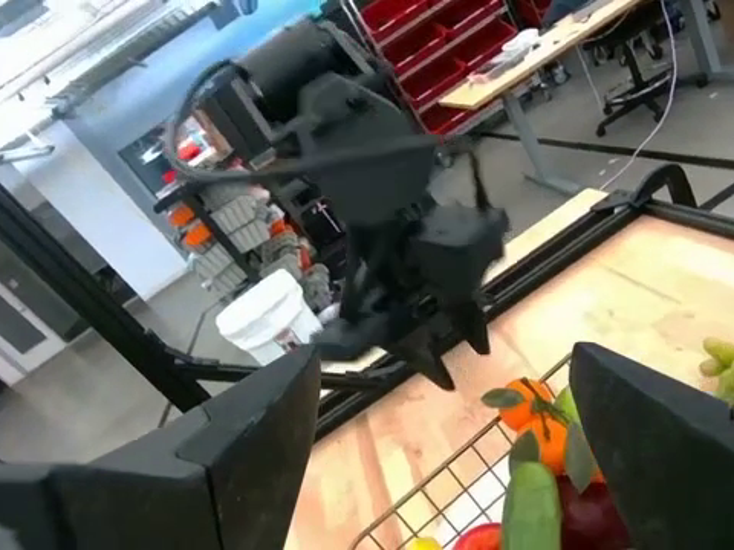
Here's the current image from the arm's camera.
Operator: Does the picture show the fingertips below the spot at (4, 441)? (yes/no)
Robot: no
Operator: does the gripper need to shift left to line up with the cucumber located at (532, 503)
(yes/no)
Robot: no
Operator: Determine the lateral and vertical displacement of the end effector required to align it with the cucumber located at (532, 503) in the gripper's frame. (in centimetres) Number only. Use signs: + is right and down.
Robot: [7.3, 18.0]
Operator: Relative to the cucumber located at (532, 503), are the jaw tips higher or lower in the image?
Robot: higher
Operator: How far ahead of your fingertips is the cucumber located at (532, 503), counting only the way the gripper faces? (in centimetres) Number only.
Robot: 13.8
